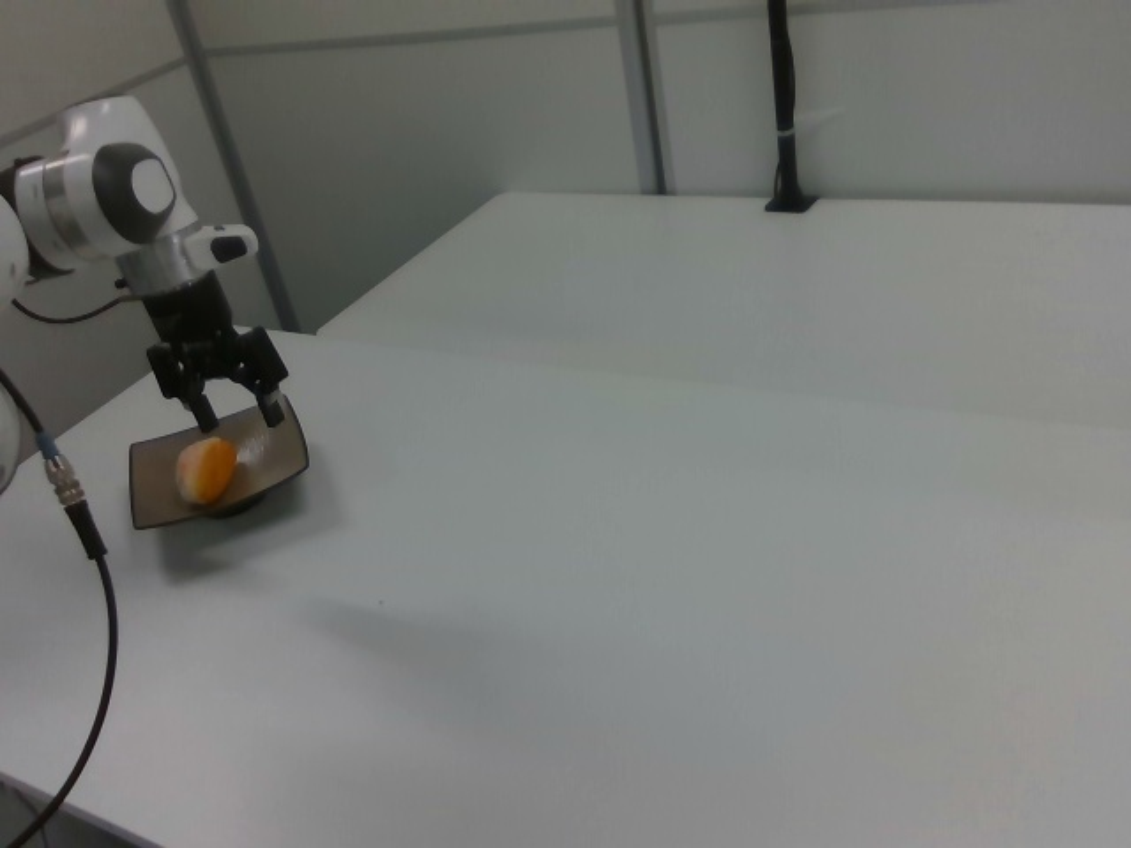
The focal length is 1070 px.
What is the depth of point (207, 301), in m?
1.058
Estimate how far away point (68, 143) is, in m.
0.938
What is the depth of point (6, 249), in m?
0.708
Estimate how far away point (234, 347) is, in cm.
107.8
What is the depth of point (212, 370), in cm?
109.9
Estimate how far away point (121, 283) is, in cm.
104.9
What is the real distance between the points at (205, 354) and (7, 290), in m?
0.377
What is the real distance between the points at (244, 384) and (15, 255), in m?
0.383
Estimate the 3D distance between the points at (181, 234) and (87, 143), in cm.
12.2
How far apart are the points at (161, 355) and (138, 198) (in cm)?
23.8
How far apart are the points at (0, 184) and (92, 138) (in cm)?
8.5
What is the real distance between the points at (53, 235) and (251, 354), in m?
0.217
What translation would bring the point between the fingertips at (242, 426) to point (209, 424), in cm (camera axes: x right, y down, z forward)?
-4.1, -0.2, 1.5
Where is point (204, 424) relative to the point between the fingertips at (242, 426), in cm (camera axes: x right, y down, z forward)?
-4.4, -0.2, 0.8
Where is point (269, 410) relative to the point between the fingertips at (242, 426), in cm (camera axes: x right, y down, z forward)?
3.8, -1.6, -3.6
